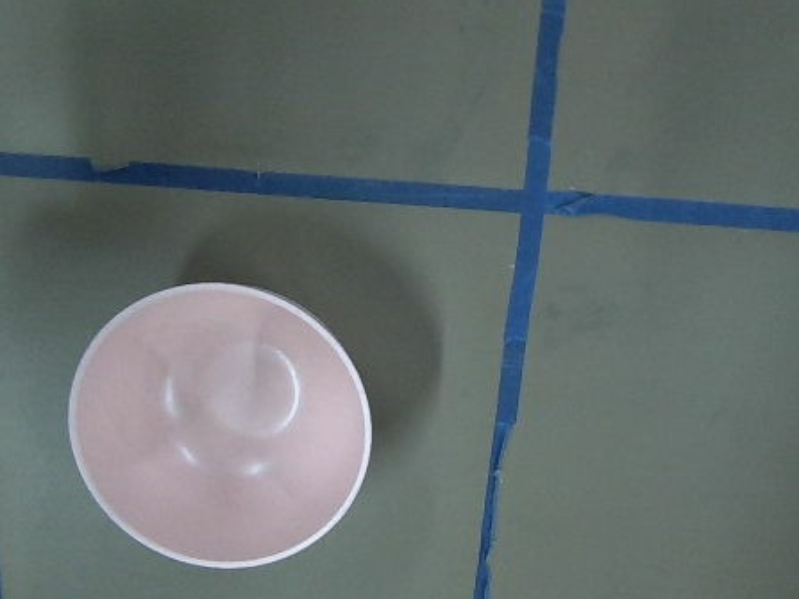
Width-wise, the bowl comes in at 12 cm.
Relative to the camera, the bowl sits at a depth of 38 cm.
